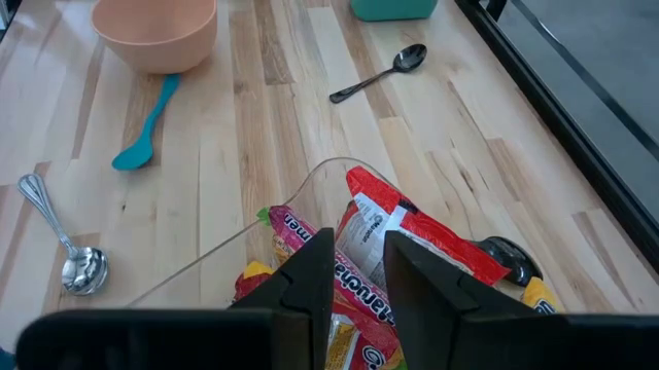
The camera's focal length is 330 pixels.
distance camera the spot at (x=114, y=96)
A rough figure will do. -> 43 centimetres
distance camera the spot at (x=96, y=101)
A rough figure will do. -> 43 centimetres
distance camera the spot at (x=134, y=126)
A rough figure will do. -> 41 centimetres
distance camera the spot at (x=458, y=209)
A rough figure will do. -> 37 centimetres
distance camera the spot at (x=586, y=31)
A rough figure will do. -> 215 centimetres
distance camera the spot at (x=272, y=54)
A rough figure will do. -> 50 centimetres
